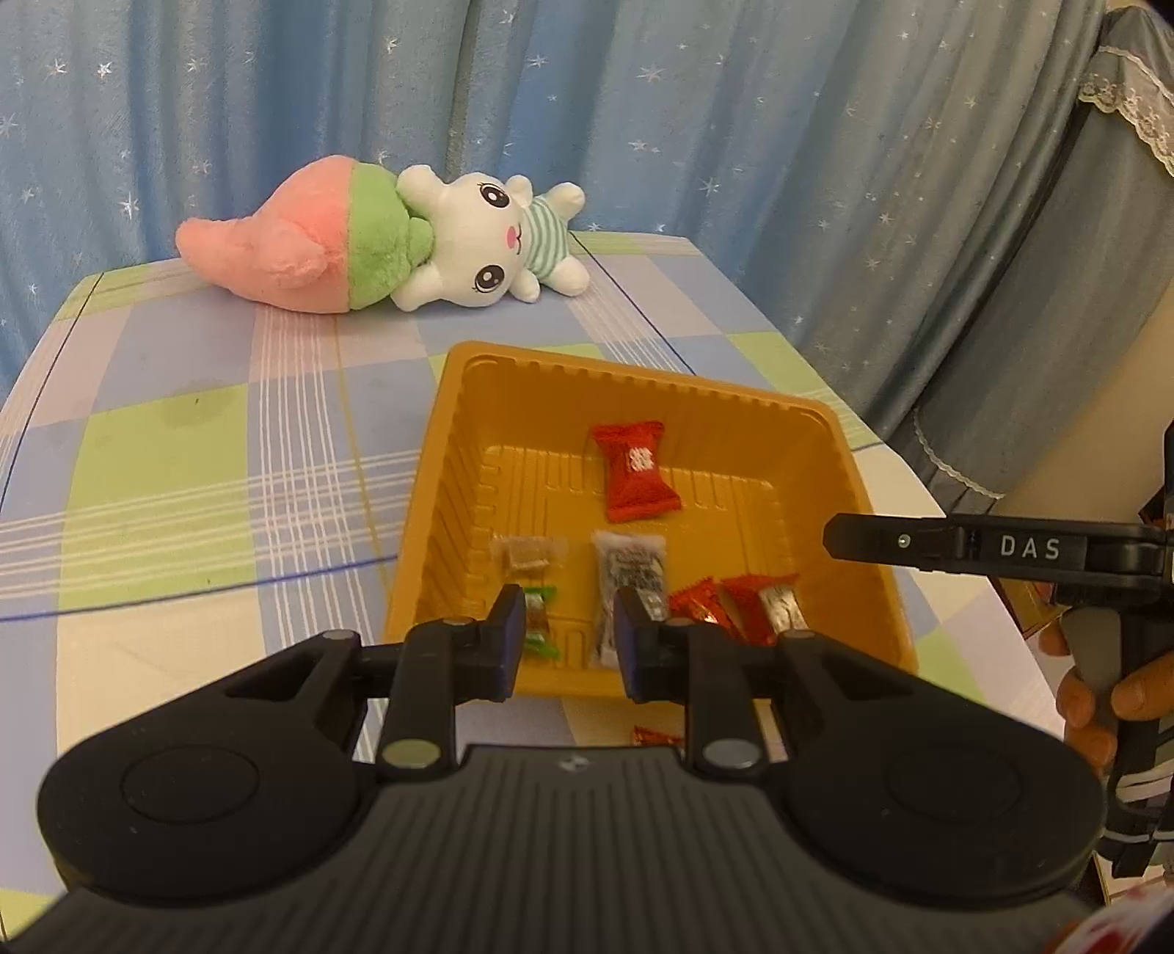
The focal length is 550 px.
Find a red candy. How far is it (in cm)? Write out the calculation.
Position in the image: (637, 492)
Opposite edges: (628, 424), (645, 517)
Size in pixels = √((645 − 628)² + (517 − 424)²) = 95 px
Actual size ≈ 6.3 cm
Distance from the camera = focal length × actual size / size in pixels = 550 × 6.3 / 95 = 36.5 cm
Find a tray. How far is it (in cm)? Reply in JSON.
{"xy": [760, 468], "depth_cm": 39.3}
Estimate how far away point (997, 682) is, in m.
0.309
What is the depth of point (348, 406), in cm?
37.5
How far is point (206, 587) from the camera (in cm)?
26.0
